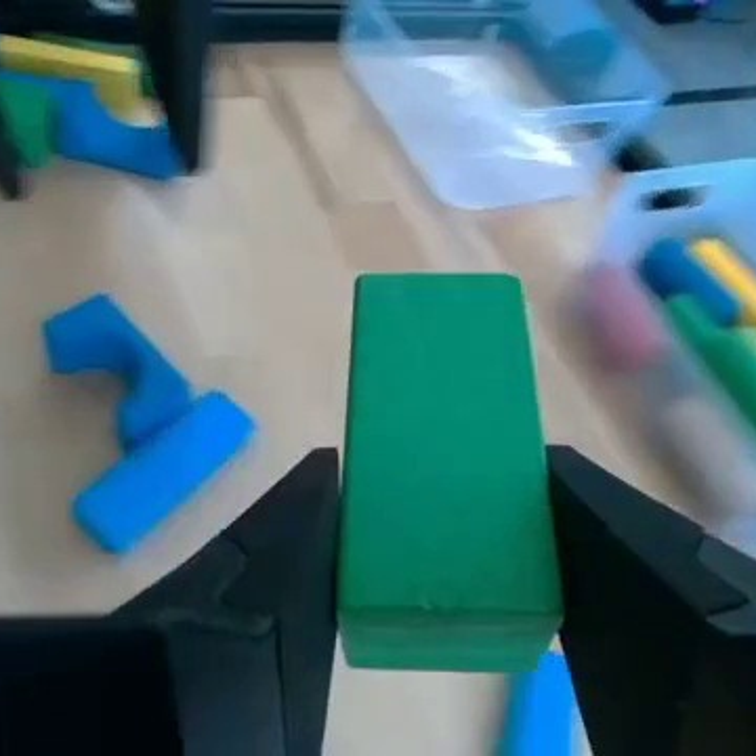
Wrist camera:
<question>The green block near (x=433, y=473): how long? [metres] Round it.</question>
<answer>Roughly 0.06 metres.</answer>
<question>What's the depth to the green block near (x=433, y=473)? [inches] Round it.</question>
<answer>Roughly 4 inches.</answer>
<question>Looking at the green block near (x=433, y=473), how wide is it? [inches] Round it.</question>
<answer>Roughly 1 inch.</answer>
